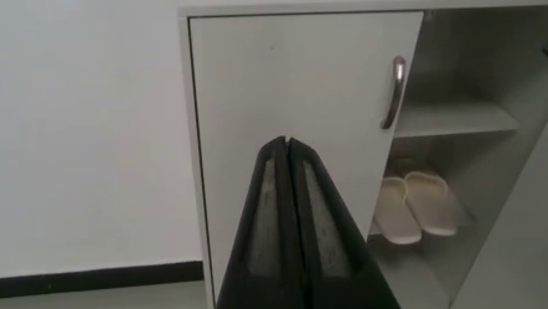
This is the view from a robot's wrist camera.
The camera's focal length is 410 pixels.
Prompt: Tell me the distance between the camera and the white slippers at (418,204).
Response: That's 75.7 centimetres.

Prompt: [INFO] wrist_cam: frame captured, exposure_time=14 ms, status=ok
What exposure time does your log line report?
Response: The log line reports an exposure time of 14 ms.

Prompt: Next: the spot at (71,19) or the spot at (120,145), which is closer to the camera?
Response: The nearer one is the spot at (71,19).

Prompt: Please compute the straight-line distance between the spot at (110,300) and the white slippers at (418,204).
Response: It's about 72.8 centimetres.

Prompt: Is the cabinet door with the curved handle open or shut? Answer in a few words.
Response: Partly open

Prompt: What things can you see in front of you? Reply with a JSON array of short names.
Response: ["cabinet", "cabinet door", "handle", "shelves", "pair of slippers", "wall", "dark baseboard", "floor", "gripper"]

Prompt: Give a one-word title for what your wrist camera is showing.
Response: Cabinet

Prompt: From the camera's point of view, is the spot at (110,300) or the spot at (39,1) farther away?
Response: Probably the spot at (110,300).

